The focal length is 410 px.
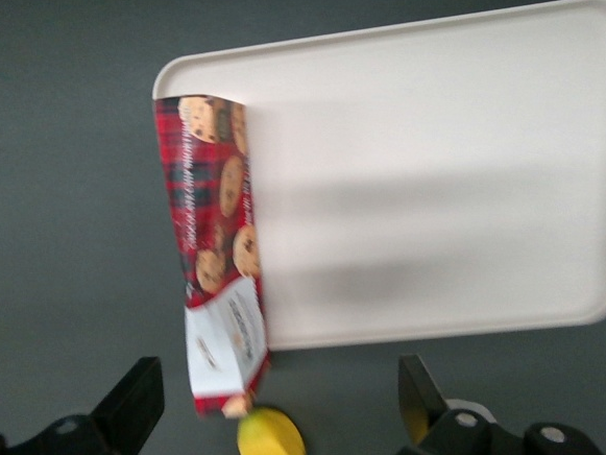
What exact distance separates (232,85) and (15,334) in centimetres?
33.5

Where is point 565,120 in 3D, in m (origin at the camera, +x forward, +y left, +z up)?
(0.322, -0.212, 0.086)

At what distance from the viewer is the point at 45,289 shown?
398 mm

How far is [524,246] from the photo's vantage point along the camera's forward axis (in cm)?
34.7

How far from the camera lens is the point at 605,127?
1.053 feet

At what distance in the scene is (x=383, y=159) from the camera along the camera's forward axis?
343 mm

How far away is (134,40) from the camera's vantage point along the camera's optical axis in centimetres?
33.9

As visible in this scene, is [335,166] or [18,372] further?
[18,372]

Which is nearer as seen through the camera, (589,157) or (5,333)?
(589,157)

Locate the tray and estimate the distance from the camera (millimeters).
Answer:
[440,181], 342 millimeters

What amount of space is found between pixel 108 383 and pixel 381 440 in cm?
28.4

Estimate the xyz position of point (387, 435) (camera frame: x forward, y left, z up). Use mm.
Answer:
(402, -85, -208)

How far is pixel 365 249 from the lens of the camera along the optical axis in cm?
36.1

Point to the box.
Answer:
(216, 233)

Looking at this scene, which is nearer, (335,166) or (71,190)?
(335,166)

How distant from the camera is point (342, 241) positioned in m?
0.362

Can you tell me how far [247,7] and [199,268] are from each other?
21.3 centimetres

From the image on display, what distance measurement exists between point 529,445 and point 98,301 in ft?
1.292

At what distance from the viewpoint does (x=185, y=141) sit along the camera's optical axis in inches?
10.45
